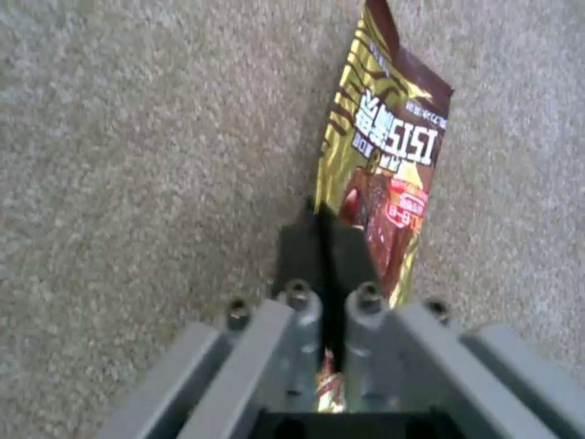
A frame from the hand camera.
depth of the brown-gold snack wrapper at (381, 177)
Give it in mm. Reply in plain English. Roughly 150 mm.
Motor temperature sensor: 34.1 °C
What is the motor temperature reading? 34.1 °C
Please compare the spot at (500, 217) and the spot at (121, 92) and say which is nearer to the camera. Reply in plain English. The spot at (121, 92) is the nearer one.
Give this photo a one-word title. Wrapper
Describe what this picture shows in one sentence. A grey and black gripper is positioned over a brown and gold snack wrapper lying on a plain greyish-beige surface.
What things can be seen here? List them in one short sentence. A shiny packaged snack wrapper, a gripper with dark fingertips, and a speckled carpet-like surface.
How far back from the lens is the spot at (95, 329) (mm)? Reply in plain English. I'd say 110 mm.
